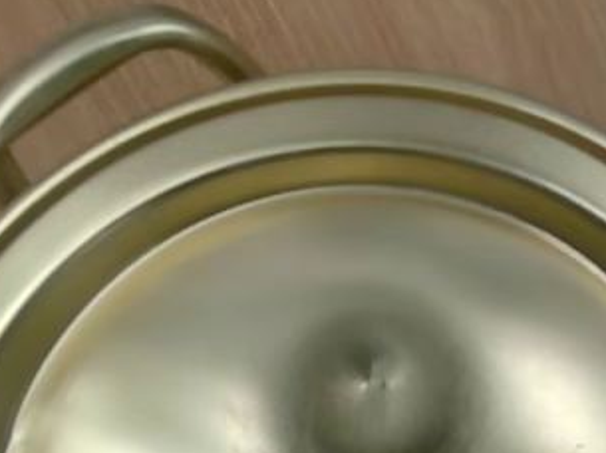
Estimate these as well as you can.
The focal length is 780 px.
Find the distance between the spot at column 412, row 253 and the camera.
142 millimeters
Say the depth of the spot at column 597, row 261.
138 millimeters
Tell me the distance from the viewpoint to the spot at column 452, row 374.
139 millimeters
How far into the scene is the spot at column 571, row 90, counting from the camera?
251 millimeters
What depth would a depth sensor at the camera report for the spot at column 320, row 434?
141 millimeters
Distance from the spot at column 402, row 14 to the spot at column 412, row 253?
141 millimeters
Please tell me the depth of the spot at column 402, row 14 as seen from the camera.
261 millimeters
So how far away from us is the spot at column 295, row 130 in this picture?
145 millimeters
